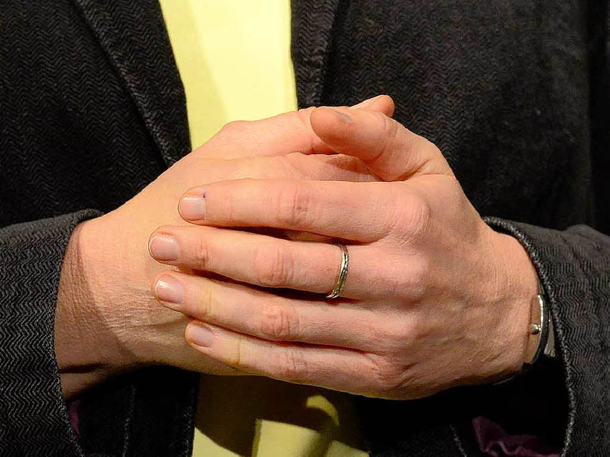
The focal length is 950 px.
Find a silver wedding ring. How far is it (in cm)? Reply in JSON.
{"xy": [341, 273], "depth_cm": 40.9}
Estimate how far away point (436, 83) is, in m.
0.530
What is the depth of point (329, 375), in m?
0.433
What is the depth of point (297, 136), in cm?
45.5
